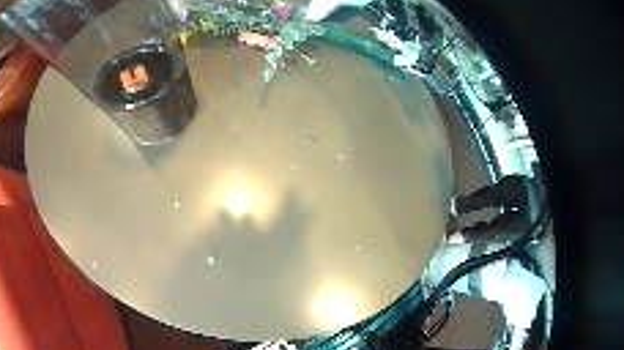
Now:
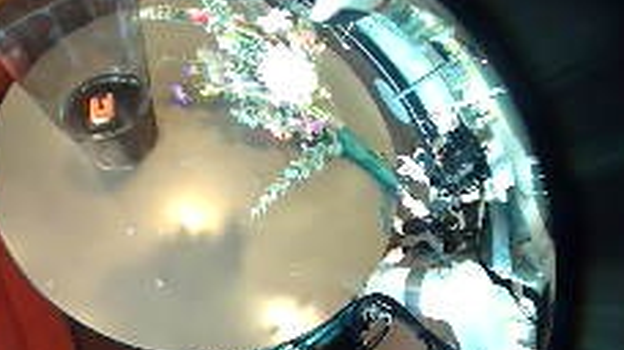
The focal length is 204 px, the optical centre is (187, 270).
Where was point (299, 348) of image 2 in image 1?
[360, 335]
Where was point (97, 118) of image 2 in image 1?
[131, 88]
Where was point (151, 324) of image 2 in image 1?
[202, 305]
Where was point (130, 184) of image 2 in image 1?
[172, 158]
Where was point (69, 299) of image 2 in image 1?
[114, 278]
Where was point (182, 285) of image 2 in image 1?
[234, 263]
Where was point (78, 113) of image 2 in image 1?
[111, 85]
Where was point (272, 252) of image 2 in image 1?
[333, 224]
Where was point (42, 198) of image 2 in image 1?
[83, 181]
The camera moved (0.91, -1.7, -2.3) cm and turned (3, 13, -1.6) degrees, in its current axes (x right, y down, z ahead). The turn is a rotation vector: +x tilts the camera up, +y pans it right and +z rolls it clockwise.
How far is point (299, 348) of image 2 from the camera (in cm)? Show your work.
In image 1: (360, 335)
Lens distortion: too large to triangulate
Depth ~ 39.1 cm
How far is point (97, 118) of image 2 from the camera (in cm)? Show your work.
In image 1: (131, 88)
Lens distortion: too large to triangulate
Depth ~ 17.7 cm
